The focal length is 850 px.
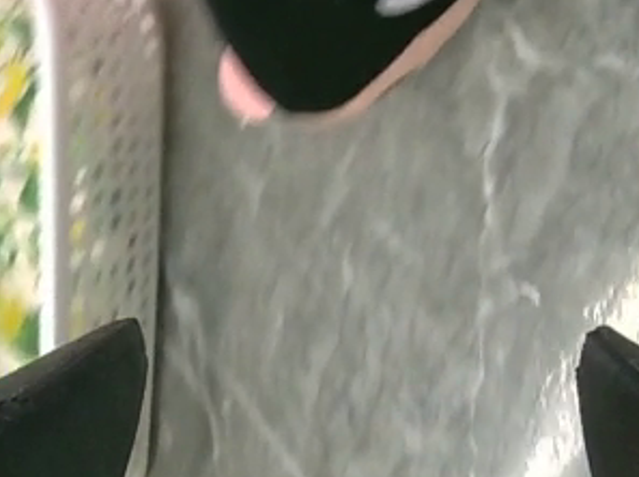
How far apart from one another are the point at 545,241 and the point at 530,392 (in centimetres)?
6.1

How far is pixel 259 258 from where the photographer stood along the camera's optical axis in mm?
398

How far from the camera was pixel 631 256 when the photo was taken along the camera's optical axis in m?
0.29

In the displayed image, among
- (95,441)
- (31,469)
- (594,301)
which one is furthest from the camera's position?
(594,301)

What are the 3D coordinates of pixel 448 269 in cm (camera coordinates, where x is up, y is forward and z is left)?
(-1.3, 34.0, -5.3)

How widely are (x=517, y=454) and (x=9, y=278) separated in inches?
9.51

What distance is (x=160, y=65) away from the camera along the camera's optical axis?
0.40 m

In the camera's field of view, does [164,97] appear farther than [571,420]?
Yes

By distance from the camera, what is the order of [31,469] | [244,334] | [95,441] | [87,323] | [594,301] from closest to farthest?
1. [31,469]
2. [95,441]
3. [594,301]
4. [87,323]
5. [244,334]

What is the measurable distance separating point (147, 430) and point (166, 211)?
0.12m

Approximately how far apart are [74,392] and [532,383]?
23.8 centimetres

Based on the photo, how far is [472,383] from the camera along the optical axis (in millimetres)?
342

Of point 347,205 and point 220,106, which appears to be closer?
point 347,205

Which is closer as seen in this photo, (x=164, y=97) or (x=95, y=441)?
(x=95, y=441)

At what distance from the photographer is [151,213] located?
411mm

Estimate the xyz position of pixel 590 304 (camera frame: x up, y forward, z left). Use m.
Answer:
(-0.024, 0.307, -0.101)

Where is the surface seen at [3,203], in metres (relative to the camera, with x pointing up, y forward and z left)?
(0.016, 0.395, 0.143)

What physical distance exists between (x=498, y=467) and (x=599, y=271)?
9.5 centimetres

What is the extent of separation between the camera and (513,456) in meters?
0.34

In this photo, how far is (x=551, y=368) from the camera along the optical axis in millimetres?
321

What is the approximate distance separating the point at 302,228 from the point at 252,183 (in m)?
0.03

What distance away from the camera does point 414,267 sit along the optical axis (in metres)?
0.35

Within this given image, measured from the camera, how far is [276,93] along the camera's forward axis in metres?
0.29
